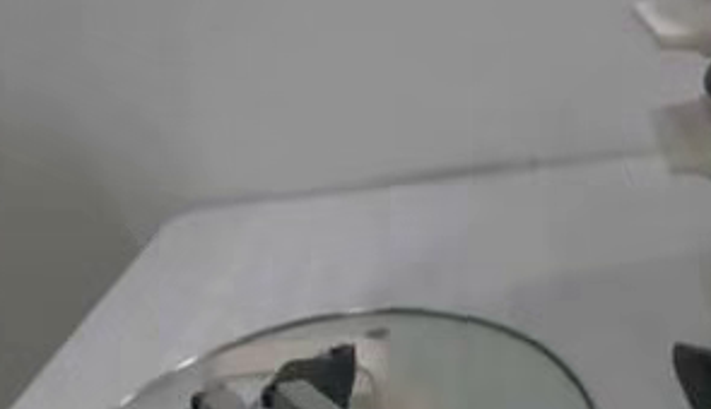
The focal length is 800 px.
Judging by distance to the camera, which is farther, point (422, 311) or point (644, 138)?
point (644, 138)

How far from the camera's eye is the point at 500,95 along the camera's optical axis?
2.300 ft

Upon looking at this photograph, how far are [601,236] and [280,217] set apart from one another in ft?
0.96

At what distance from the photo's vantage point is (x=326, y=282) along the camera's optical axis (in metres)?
0.59

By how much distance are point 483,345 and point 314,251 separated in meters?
0.22

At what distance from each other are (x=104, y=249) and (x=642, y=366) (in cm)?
56.9

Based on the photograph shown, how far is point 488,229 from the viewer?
62.0 cm

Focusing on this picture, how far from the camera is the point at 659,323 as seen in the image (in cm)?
45.6

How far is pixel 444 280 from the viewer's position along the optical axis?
0.56 meters

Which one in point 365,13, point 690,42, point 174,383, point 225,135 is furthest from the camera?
point 225,135

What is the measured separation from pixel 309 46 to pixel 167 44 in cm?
12.7

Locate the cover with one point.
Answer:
(398, 362)

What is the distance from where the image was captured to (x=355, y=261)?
24.26 inches

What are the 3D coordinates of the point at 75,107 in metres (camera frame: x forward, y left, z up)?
(0.769, 0.252, 0.090)

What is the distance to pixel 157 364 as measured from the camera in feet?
1.75

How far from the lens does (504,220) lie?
0.63 metres

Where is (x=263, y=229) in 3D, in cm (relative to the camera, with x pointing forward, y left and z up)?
(70.7, 7.6, -2.2)

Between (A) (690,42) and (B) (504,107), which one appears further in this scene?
(B) (504,107)
